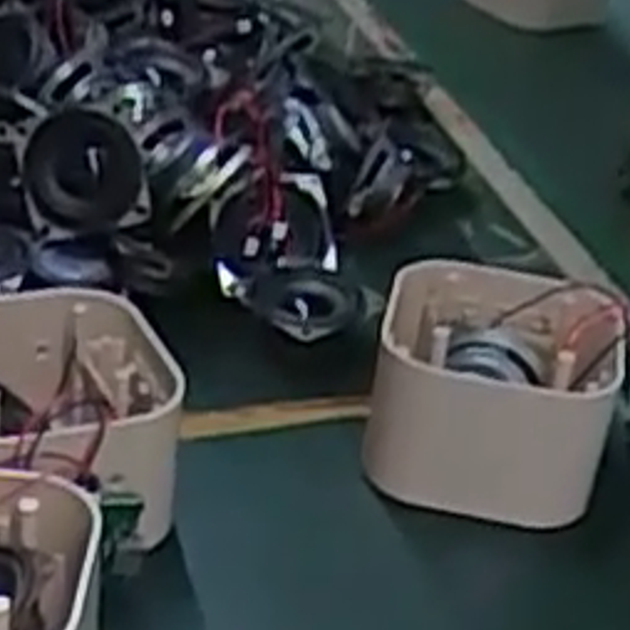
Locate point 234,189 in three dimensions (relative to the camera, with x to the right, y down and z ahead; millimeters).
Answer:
(-35, -54, 689)

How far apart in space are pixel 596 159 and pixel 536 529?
1.623 ft

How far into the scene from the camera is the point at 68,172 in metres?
0.671

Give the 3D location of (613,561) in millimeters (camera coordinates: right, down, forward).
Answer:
(110, 91, 581)

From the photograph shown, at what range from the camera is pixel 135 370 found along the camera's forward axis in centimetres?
57.0

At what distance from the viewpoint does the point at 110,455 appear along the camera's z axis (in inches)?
20.19

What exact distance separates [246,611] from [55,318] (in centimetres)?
13.0

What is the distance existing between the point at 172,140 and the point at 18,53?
103 millimetres

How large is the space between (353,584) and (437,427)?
0.214ft

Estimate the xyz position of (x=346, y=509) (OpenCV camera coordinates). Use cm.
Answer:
(1.1, 7.2, 58.2)

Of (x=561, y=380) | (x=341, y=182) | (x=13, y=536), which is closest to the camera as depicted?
(x=13, y=536)

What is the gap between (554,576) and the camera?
1.854 ft

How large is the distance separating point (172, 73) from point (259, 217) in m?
0.130

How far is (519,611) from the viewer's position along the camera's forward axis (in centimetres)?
53.8

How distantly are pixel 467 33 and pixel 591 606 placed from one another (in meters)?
0.523

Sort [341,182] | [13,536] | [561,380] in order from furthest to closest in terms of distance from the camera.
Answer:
1. [341,182]
2. [561,380]
3. [13,536]

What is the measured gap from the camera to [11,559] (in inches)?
18.41

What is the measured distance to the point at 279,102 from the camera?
773mm

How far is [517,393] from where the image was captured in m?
0.553

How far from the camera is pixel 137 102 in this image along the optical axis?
2.336 feet

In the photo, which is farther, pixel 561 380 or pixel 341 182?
pixel 341 182

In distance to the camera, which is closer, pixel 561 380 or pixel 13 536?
pixel 13 536
